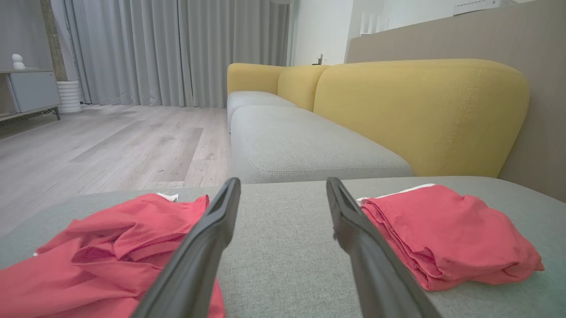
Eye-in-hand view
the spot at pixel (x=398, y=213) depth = 27.2 cm
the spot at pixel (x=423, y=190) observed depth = 32.4 cm
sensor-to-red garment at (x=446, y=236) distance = 23.8 cm
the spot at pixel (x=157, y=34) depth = 286.9 cm
